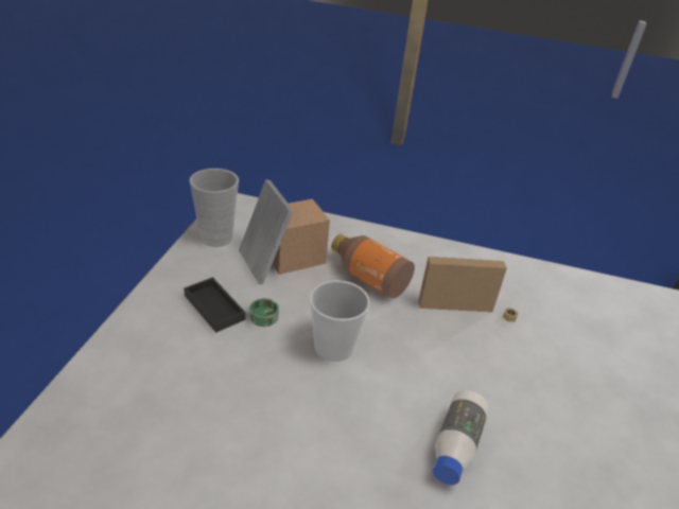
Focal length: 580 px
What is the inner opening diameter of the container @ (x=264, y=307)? 1.4 in
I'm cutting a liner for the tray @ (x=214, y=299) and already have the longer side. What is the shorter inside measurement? 1.5 in
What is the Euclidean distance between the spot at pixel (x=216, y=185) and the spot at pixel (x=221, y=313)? 9.2 in
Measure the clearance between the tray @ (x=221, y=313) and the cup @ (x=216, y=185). 3.7 in
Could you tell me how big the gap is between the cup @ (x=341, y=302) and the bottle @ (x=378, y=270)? 3.5 in
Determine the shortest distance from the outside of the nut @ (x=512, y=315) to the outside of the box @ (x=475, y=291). 0.6 in
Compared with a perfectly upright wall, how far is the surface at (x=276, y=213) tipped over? 20°
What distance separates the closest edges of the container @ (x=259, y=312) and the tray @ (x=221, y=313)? 0.2 in
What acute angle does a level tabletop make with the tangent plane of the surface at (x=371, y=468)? 0°
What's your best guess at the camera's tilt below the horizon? 36°
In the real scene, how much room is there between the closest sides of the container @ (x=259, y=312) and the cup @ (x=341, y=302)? 2.4 in
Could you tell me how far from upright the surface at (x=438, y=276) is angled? 0°
